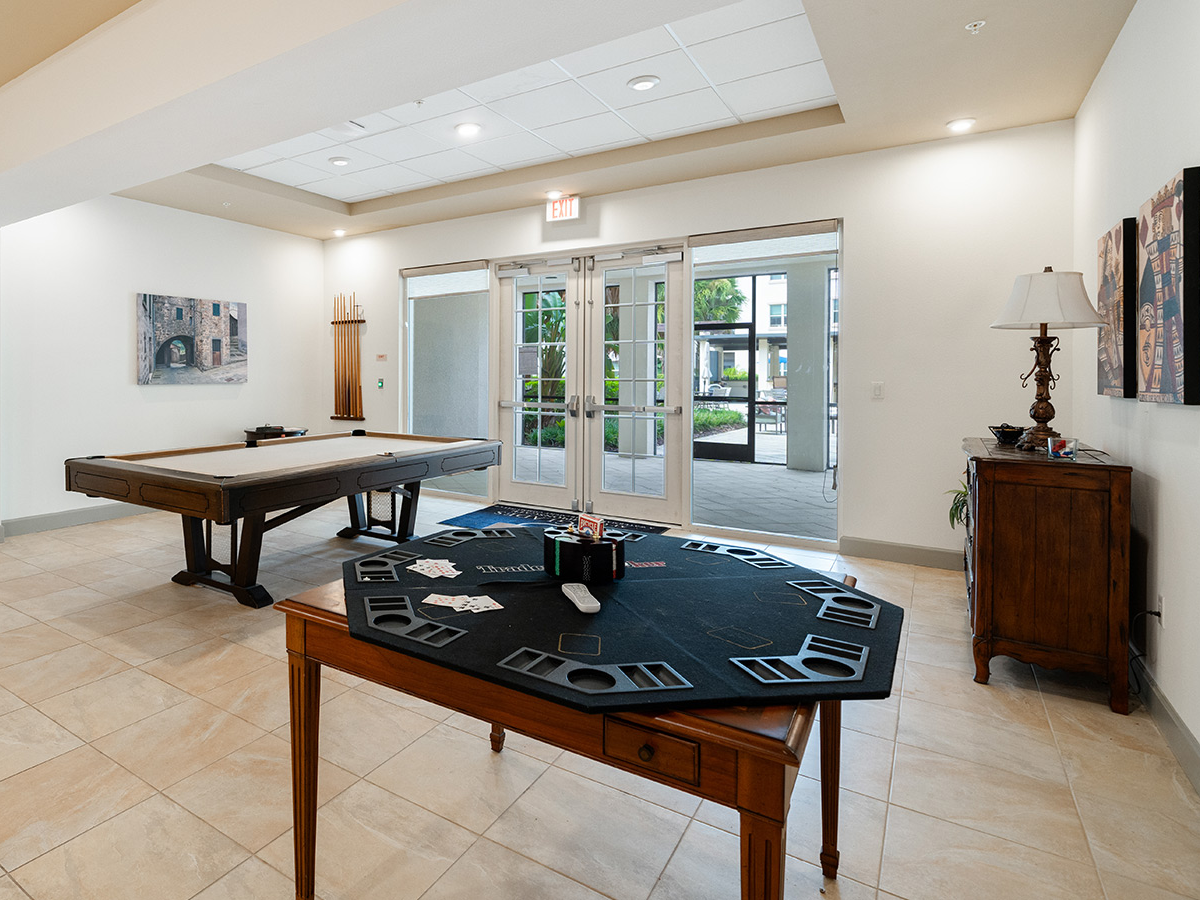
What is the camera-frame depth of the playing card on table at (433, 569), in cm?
166.2
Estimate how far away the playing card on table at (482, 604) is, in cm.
142.7
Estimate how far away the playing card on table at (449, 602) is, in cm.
145.4
